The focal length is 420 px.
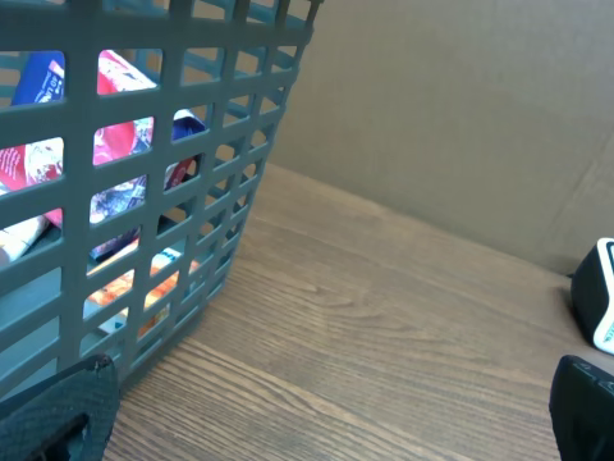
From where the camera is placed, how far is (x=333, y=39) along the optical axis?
0.57 meters

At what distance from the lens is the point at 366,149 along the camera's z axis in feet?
2.02

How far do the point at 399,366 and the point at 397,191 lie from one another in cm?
33.3

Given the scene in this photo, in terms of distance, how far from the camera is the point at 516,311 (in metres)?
0.47

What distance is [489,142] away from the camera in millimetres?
555

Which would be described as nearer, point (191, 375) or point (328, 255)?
point (191, 375)

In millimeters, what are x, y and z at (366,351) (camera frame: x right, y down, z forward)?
(52, 104, 356)

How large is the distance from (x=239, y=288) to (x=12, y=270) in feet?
0.85

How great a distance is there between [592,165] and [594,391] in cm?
56.3

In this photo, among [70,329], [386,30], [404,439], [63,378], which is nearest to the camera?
[63,378]

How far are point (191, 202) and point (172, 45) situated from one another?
9.4cm

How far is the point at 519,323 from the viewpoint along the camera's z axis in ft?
1.47

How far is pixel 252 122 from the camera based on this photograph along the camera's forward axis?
22.8cm

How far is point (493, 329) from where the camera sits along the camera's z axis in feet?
1.40

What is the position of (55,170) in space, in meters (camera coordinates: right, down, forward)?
(-0.180, -0.043, 0.306)

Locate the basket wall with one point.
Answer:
[225, 128]

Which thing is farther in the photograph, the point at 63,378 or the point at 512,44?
the point at 512,44

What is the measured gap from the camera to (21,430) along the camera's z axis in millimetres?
66
